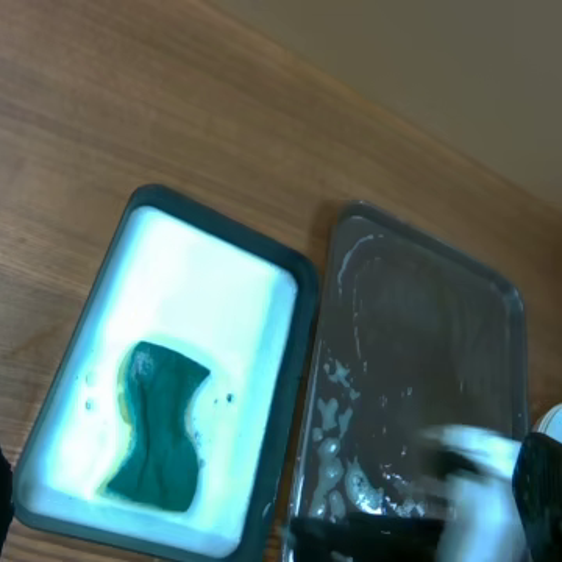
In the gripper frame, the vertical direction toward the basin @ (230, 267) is down.
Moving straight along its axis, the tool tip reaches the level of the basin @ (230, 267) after 14 inches.
